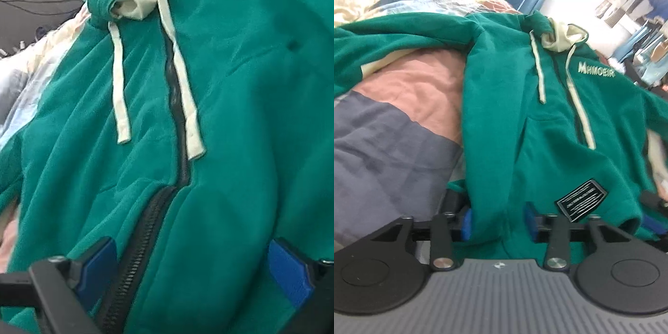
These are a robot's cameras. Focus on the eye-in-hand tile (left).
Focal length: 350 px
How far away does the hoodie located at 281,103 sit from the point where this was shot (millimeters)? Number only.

242

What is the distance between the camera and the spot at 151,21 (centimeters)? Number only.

48.3

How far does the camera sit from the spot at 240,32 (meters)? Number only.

0.322

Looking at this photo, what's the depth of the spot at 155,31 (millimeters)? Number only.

471

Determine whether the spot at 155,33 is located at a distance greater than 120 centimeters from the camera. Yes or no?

No.

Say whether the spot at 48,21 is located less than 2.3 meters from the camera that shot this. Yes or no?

Yes.

